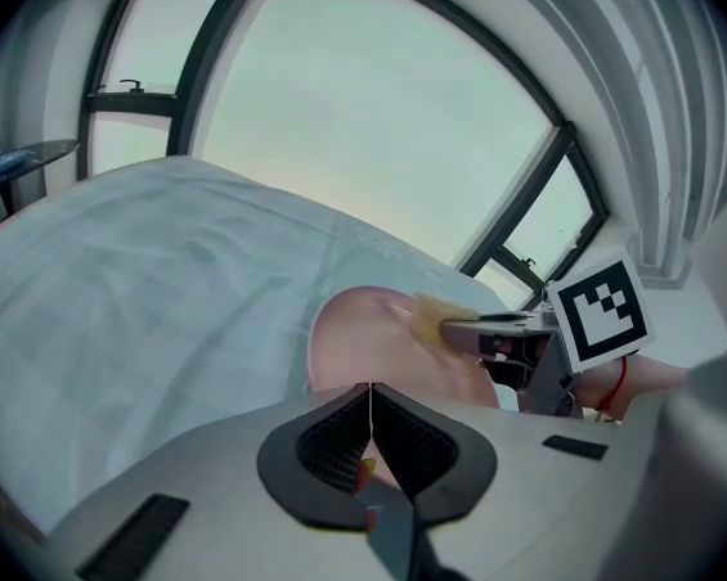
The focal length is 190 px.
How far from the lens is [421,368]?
0.236 metres

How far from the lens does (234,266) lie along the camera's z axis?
8.76 inches

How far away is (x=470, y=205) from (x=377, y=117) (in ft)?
2.014

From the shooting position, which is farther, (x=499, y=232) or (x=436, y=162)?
(x=499, y=232)

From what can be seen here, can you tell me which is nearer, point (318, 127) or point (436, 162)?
point (318, 127)

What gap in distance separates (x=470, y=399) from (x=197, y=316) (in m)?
0.330

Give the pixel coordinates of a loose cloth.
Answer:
(113, 292)

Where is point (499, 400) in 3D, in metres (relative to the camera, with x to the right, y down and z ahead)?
(0.220, 0.181, 0.251)

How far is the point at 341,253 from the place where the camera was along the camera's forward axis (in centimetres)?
36.1

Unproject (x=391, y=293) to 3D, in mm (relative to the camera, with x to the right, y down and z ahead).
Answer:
(42, 5, 288)

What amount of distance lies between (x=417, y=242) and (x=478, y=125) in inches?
25.50

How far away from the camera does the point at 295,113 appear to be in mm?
571

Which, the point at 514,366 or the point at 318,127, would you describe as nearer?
the point at 514,366

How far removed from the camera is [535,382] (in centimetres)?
11.0

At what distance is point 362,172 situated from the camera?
754mm

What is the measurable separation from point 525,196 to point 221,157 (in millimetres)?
1471

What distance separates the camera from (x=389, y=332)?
0.831 feet

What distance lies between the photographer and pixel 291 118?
583mm
